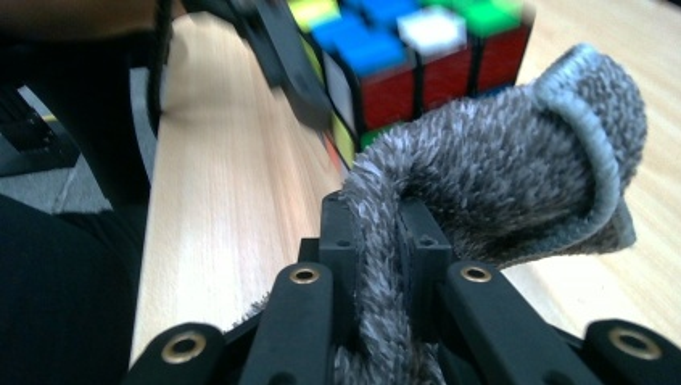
> Can you see whether the point at (646, 303) or the point at (573, 234) is farther from the camera?
the point at (646, 303)
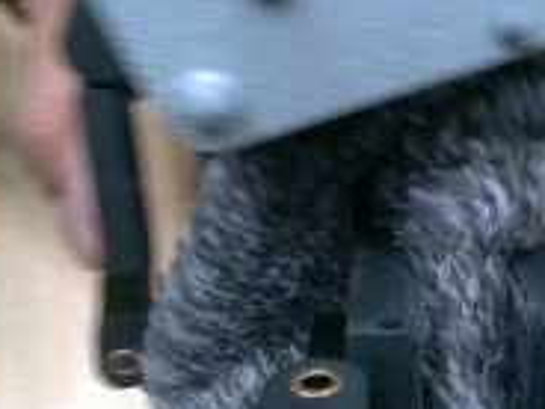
> Can you see whether the point at (416, 42) or the point at (31, 351) is farther from the camera?
the point at (31, 351)
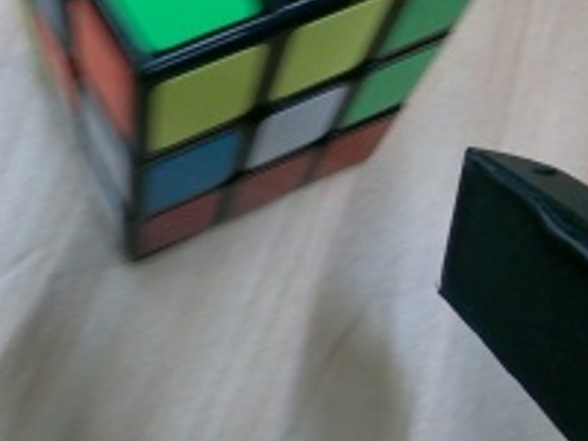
> Can you see whether the cube at (245, 27) or the point at (124, 401) is farther from the camera?
the point at (124, 401)
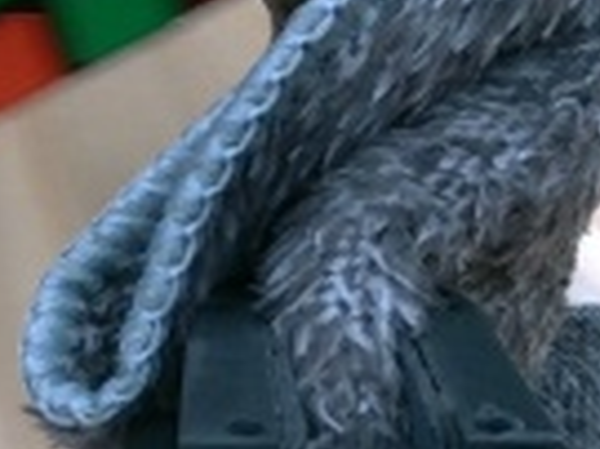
> Can you see whether the grey cloth at (420, 135) or the point at (126, 144) is farther from the camera?
the point at (126, 144)
